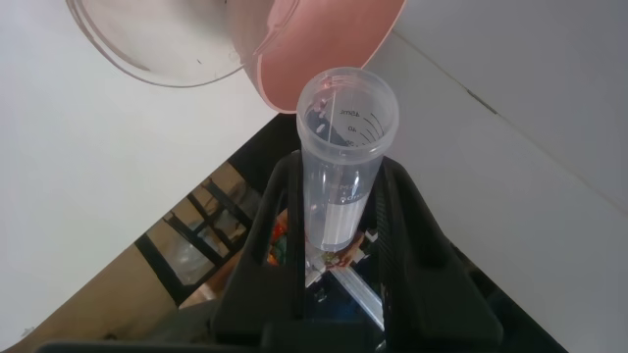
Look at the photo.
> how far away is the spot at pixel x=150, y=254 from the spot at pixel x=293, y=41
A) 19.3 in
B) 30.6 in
B
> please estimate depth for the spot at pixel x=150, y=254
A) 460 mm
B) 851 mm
B
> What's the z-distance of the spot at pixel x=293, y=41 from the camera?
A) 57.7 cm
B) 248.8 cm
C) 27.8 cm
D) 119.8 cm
C
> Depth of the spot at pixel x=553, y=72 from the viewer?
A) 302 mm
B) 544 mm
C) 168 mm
A
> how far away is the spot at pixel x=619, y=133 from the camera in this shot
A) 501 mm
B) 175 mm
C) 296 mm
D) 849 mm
C
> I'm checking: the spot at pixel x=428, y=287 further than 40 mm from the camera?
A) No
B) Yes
B
